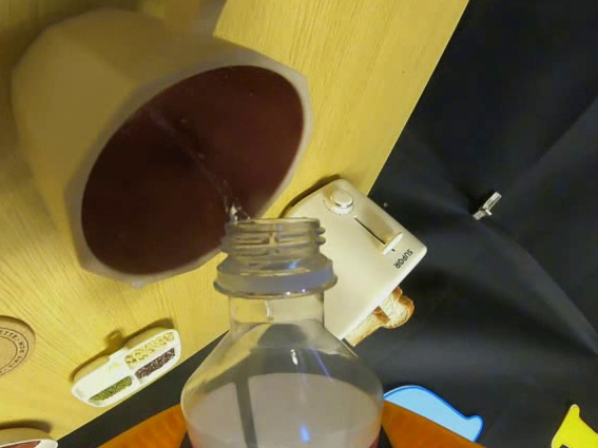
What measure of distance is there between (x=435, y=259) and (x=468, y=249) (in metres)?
0.156

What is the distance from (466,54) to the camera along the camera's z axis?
34.07 inches

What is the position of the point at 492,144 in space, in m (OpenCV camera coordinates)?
(0.608, -0.300, 0.951)

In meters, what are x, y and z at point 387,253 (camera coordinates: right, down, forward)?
(0.100, 0.037, 0.380)

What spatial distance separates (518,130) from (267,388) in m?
1.110

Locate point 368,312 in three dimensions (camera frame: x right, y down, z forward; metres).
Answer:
(0.080, 0.115, 0.379)

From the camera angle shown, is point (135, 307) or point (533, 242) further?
point (533, 242)

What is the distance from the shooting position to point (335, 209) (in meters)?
0.409

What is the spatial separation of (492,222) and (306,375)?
1.155 meters

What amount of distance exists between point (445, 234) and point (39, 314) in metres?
1.016

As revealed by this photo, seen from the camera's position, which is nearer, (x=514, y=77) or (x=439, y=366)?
(x=439, y=366)

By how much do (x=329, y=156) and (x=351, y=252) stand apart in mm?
139

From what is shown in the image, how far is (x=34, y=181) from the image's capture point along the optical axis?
5.74 inches

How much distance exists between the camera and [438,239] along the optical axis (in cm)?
96.6

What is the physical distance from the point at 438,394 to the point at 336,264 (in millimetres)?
550

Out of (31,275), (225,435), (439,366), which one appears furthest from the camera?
(439,366)

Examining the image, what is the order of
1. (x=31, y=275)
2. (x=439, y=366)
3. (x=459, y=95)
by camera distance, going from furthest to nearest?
(x=459, y=95), (x=439, y=366), (x=31, y=275)

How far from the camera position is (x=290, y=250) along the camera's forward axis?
8.9 centimetres

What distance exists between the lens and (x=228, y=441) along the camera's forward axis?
0.250 ft

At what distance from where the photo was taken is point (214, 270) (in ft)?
1.345

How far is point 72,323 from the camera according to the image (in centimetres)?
24.2

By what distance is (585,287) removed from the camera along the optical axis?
867mm

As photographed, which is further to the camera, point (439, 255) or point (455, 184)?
point (455, 184)
